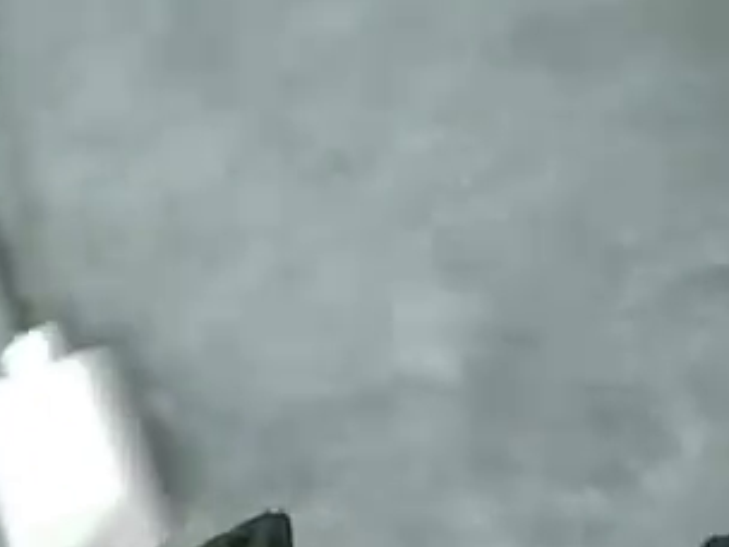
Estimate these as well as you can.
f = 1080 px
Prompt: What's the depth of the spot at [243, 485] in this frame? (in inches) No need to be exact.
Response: about 10 inches

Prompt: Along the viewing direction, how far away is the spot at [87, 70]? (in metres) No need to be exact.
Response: about 0.26 metres

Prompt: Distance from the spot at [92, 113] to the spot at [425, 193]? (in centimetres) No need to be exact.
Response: about 8 centimetres

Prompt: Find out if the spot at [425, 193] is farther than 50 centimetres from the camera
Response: no

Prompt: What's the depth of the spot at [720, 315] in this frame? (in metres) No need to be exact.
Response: about 0.24 metres

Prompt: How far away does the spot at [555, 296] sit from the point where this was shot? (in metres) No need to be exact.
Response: about 0.24 metres

